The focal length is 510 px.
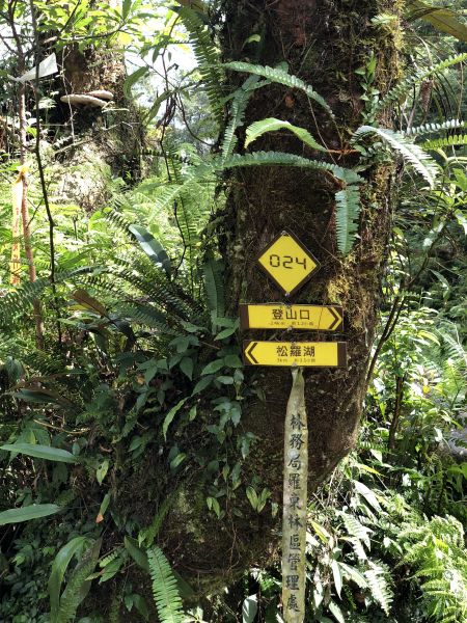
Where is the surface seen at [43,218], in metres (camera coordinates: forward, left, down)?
(3.64, 1.37, -0.67)

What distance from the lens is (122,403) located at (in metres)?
2.30

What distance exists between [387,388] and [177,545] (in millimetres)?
1730

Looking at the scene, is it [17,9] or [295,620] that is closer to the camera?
[295,620]

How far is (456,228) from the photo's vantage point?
6.64 meters

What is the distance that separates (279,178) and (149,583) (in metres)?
1.71

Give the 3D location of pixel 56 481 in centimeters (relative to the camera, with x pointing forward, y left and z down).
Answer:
(242, 84, 81)

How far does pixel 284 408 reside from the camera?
2014mm

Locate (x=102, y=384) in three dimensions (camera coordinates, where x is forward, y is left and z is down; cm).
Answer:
(240, 62, 35)

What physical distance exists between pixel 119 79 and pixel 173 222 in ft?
12.1

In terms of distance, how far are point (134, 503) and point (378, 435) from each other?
1641mm

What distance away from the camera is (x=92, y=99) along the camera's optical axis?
6.14 metres

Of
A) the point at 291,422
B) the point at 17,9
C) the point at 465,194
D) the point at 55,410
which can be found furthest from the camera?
the point at 17,9

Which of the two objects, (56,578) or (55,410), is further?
(55,410)

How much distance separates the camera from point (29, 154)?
173 inches

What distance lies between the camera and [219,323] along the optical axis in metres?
1.98

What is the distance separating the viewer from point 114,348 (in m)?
2.76

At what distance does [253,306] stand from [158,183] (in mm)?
677

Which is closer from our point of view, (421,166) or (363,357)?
(421,166)

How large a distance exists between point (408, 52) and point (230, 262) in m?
1.23

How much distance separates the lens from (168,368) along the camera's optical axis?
2123 millimetres

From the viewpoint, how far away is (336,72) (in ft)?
6.16

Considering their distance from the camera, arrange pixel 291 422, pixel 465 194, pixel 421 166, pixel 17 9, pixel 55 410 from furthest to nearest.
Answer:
pixel 17 9, pixel 55 410, pixel 465 194, pixel 291 422, pixel 421 166
